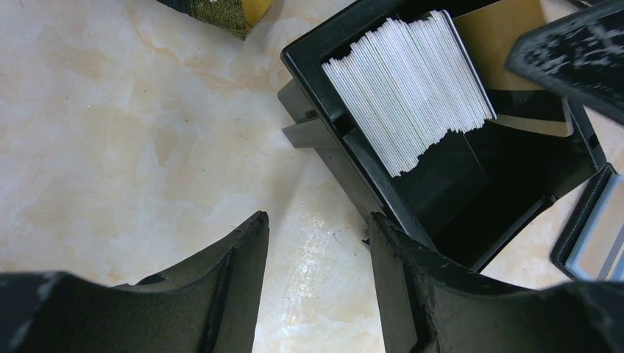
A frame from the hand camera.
**Question:** Could you tell me how far to the left or right the black card holder at (588, 202) is from the fingers? (in inches) Leave out the unit. Positive means right.
**Answer:** +9.4

**Question:** Looking down the gripper's axis, how far ahead of the tips is the black card holder at (588, 202)? (in inches) Leave out the unit.
**Answer:** 3.1

